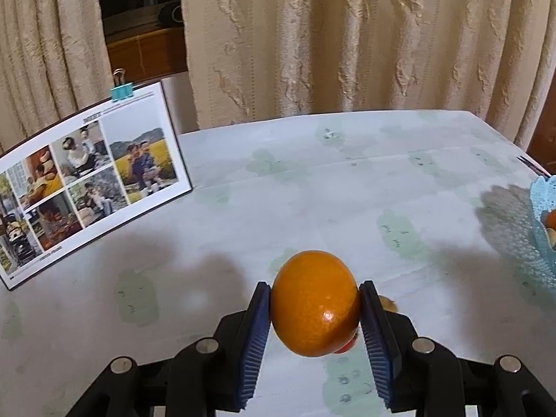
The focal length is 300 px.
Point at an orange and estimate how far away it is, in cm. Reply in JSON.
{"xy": [314, 303], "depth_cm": 10.5}
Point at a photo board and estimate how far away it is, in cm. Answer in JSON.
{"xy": [73, 180], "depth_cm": 24.6}
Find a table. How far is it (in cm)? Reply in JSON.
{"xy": [299, 195], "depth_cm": 35.1}
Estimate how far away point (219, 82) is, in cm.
59.3
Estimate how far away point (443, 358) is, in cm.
7.0
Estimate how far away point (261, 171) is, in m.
0.381
